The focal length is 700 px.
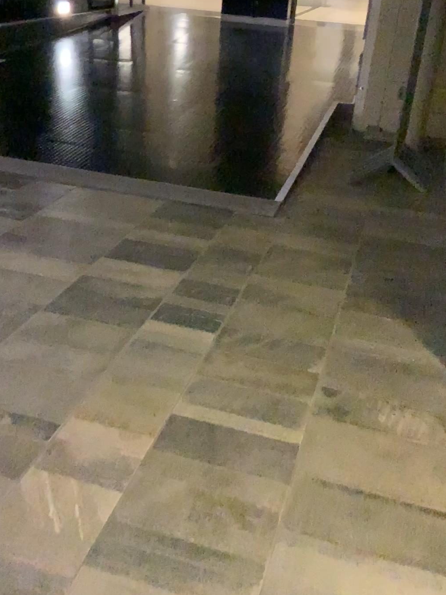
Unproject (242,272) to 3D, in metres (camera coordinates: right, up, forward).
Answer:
(0.10, 0.13, 3.53)

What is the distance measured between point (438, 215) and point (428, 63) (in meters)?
1.10

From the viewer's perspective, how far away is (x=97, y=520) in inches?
77.6

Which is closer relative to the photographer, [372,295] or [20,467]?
[20,467]

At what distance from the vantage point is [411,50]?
15.5 feet

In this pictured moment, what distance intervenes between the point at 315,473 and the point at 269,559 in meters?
0.39

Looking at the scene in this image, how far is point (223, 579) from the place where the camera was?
1.84 metres

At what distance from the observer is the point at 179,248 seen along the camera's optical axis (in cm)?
373

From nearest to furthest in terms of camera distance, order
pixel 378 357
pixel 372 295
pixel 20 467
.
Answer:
1. pixel 20 467
2. pixel 378 357
3. pixel 372 295

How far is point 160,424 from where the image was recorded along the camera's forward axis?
2.38m

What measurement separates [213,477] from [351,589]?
1.71 feet

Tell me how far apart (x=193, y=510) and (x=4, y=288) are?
5.19 ft

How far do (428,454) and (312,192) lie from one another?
265cm

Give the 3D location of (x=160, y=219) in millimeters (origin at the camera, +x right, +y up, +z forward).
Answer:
(-368, 458, 4087)

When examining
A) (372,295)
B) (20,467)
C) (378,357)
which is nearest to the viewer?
(20,467)

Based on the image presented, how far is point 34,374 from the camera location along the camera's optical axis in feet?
8.45

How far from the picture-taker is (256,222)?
415 cm

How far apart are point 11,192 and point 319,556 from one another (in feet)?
10.4

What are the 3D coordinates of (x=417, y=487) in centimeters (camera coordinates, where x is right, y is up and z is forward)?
(59, -58, 221)

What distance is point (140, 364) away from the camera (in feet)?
8.82

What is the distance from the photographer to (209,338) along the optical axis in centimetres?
291
